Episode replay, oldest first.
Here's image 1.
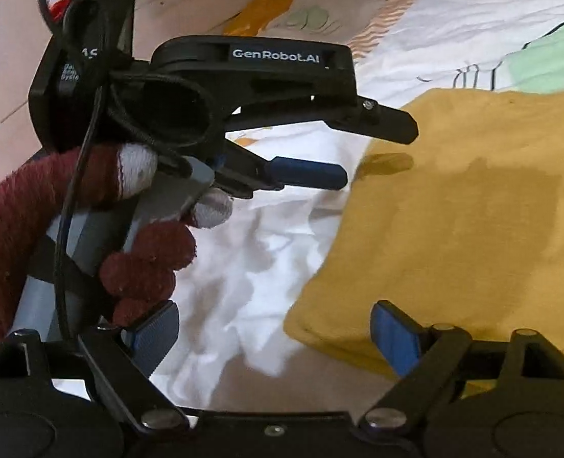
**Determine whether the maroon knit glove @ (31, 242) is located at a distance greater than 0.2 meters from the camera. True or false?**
False.

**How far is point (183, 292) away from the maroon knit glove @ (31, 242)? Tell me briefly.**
Estimated: 0.165 meters.

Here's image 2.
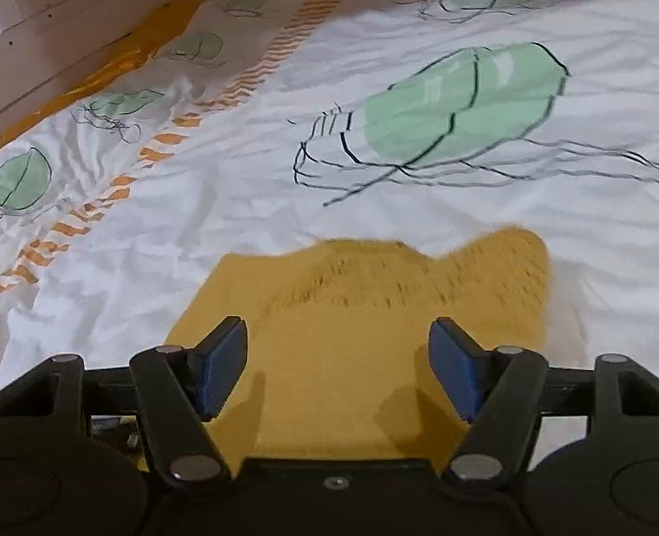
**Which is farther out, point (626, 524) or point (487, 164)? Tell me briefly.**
That would be point (487, 164).

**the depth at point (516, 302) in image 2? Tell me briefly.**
About 0.190 meters from the camera.

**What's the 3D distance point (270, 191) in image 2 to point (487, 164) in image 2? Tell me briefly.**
approx 0.196 meters

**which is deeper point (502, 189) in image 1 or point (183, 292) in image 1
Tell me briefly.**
point (183, 292) in image 1

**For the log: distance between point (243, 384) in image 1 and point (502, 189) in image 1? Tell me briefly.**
They're about 0.176 meters apart.

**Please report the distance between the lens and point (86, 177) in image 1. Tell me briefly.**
Somewhere near 0.126 meters.

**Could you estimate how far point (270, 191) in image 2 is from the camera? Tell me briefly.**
Estimated at 0.432 meters.

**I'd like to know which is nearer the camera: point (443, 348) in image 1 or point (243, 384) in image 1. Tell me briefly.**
Point (443, 348) in image 1 is closer.

